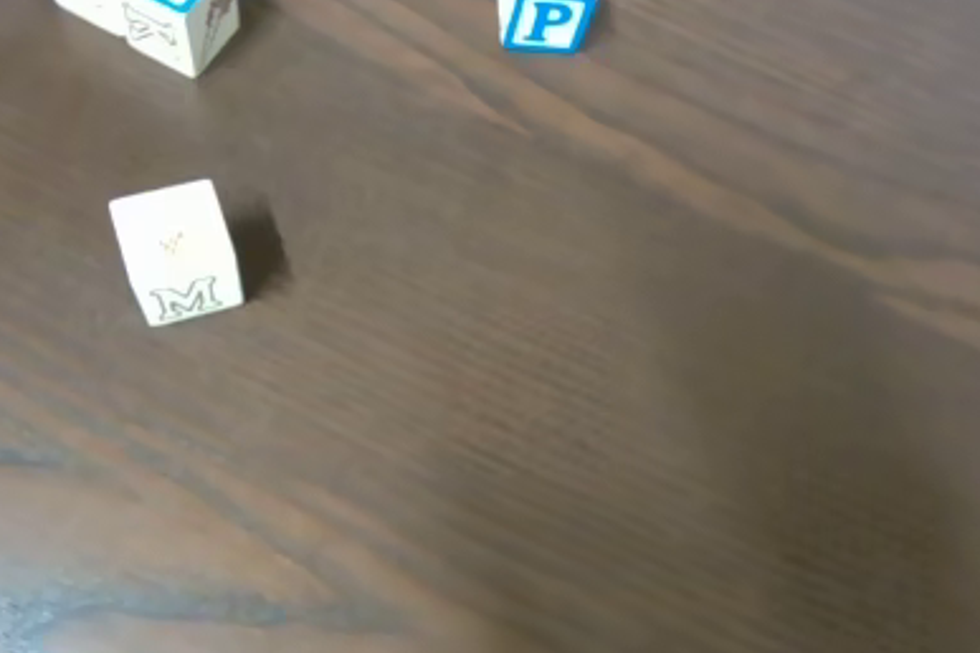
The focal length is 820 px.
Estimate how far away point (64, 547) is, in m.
0.24
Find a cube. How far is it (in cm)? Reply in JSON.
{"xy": [186, 29], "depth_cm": 26.5}
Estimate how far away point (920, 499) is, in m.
0.28
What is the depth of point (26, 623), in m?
0.23
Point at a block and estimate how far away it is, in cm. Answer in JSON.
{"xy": [170, 223], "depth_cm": 23.9}
